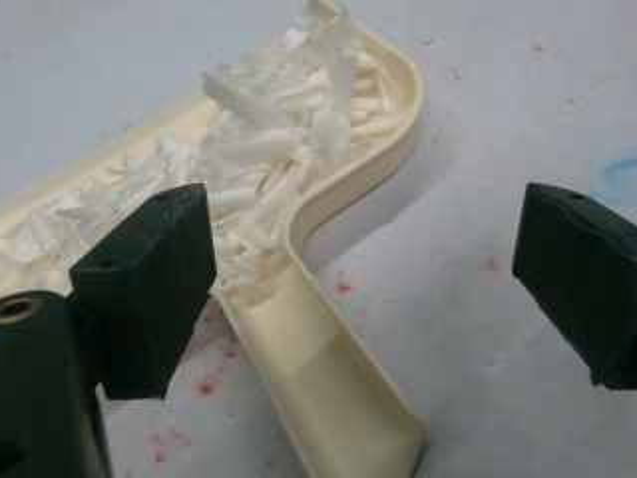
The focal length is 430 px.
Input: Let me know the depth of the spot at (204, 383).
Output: The camera is 13.0 centimeters from the spot at (204, 383).
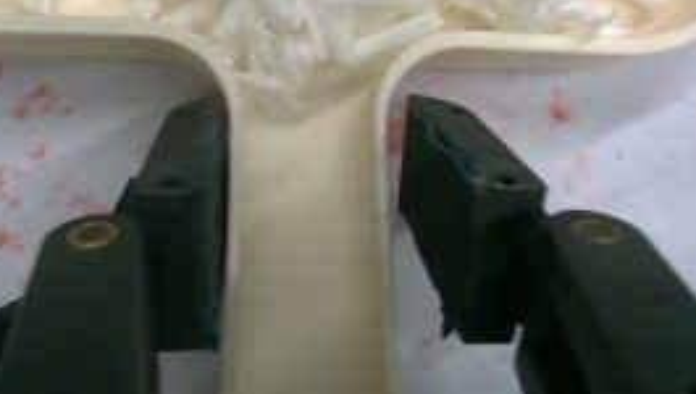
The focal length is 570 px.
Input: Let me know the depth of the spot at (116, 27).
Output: The camera is 8.2 centimeters from the spot at (116, 27).
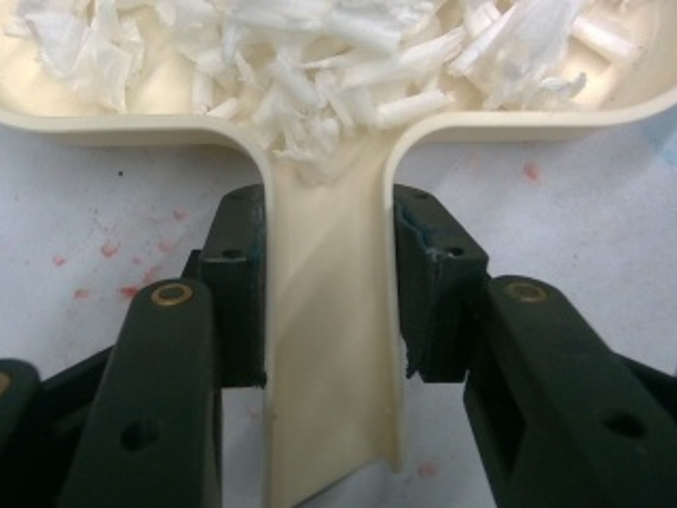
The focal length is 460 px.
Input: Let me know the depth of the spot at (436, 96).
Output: The camera is 10.0 centimeters from the spot at (436, 96).
